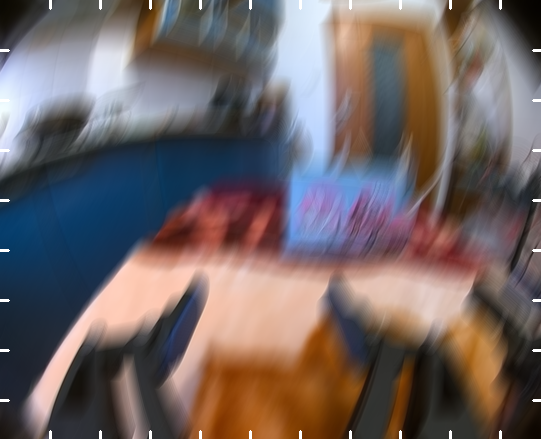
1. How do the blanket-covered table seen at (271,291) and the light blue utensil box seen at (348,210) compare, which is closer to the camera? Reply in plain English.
Of the blanket-covered table seen at (271,291) and the light blue utensil box seen at (348,210), the camera is closer to the blanket-covered table.
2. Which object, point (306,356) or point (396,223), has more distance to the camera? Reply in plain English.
Of the pair point (306,356) and point (396,223), the one farther out is point (396,223).
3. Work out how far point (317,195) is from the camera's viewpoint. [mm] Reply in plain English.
In camera coordinates, point (317,195) has a depth of 233 mm.
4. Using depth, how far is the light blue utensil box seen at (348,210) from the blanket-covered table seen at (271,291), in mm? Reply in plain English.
distance from the light blue utensil box seen at (348,210) to the blanket-covered table seen at (271,291) is roughly 131 mm
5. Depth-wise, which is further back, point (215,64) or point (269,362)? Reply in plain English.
Looking at point (215,64) and point (269,362), the one further back is point (215,64).
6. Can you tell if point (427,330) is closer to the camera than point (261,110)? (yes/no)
yes
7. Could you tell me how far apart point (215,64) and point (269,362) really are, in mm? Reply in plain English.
The actual distance between point (215,64) and point (269,362) is close to 1620 mm.
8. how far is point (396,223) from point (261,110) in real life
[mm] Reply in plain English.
A straight line from point (261,110) to point (396,223) would be 1403 mm long.
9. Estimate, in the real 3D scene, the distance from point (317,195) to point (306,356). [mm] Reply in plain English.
Straight-line distance, point (317,195) to point (306,356): 170 mm.
